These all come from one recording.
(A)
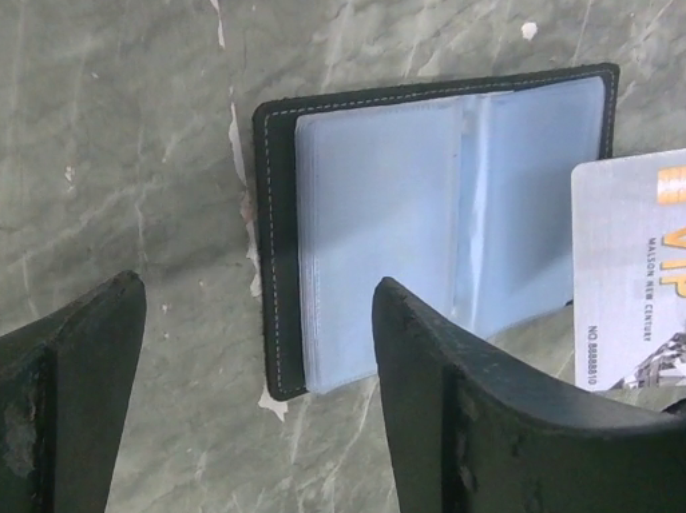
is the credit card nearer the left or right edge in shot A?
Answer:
Right.
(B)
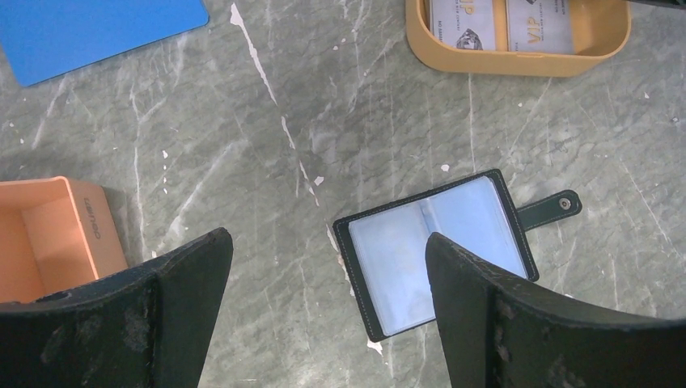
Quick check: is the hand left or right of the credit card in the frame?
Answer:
Left.
